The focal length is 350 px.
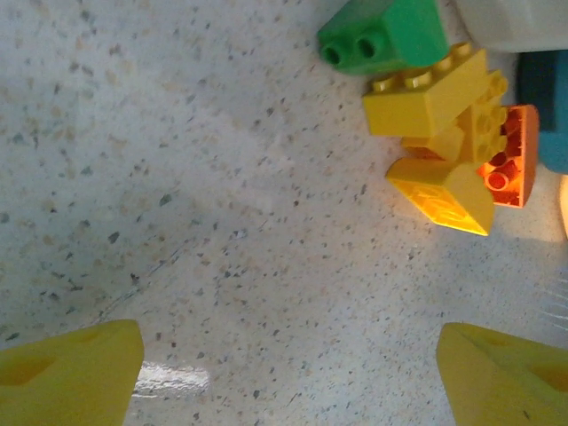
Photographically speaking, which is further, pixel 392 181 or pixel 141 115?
pixel 392 181

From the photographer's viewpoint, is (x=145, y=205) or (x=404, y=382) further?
(x=404, y=382)

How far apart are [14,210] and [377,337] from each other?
18.2 centimetres

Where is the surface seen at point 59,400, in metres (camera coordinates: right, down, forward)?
(-0.041, 0.034, 0.062)

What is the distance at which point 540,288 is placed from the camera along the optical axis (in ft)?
1.244

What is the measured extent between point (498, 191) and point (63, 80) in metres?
0.235

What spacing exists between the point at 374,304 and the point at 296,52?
13.6cm

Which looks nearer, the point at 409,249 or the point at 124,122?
the point at 124,122

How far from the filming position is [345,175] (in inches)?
6.19

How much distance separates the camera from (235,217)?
0.416ft

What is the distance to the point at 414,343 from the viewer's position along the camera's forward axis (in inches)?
8.98

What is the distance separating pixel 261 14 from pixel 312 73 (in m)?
0.029

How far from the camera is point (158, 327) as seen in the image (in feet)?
0.384

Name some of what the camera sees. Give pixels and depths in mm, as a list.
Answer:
- loose green lego [386, 35]: 112 mm
- orange brick [513, 160]: 204 mm

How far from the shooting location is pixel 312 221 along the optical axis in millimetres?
151

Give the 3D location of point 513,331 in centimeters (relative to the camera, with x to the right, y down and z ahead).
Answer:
(23.6, 12.2, 35.1)

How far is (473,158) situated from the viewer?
18.7 centimetres

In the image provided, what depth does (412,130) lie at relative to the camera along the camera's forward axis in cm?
14.2
